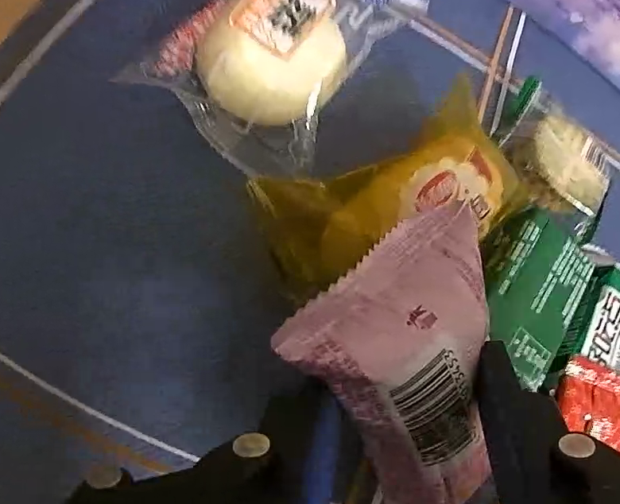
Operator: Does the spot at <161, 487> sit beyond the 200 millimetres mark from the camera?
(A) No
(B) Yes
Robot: A
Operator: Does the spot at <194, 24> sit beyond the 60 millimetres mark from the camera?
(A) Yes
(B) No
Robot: A
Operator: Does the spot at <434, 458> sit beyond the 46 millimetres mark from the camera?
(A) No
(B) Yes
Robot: B
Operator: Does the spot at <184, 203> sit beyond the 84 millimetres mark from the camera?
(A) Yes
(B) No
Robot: A
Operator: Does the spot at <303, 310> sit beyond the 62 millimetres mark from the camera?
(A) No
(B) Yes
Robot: B
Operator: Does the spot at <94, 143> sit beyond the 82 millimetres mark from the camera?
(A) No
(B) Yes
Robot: B
